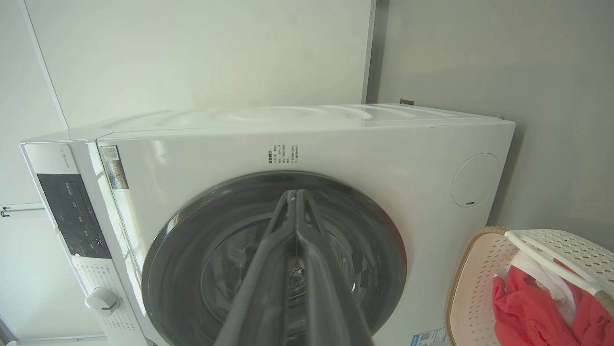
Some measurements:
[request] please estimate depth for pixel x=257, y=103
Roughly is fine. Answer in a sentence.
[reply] Relative to the camera, pixel x=257, y=103 sits at a depth of 93 centimetres.
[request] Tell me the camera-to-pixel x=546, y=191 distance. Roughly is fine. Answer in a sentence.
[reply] Pixel x=546, y=191 has a depth from the camera of 41 centimetres.
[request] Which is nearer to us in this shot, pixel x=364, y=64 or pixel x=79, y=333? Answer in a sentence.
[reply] Of pixel x=79, y=333 and pixel x=364, y=64, the one nearer the lens is pixel x=364, y=64.
